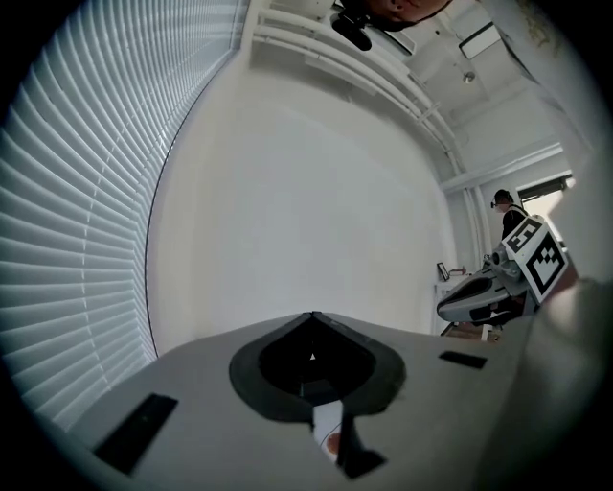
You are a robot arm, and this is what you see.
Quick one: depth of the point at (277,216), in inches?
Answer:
about 26.0 inches
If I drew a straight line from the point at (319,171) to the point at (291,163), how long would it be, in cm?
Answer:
about 16.8 centimetres
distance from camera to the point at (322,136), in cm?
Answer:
about 85.0 centimetres
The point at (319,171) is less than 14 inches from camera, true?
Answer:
no
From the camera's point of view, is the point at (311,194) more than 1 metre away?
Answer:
no
